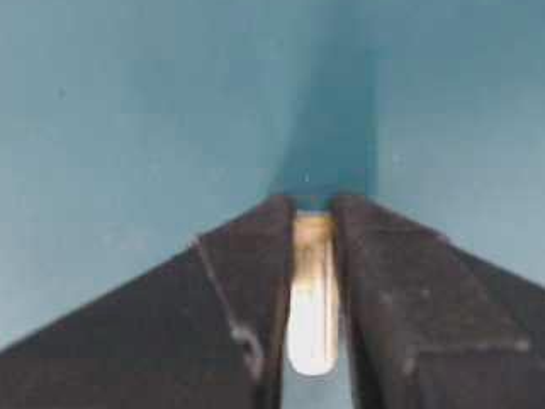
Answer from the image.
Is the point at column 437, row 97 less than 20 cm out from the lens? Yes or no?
yes

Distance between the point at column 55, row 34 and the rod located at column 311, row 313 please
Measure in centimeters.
5.5 cm

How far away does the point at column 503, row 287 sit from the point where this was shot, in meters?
0.112 m

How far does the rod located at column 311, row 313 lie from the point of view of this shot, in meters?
0.162 m

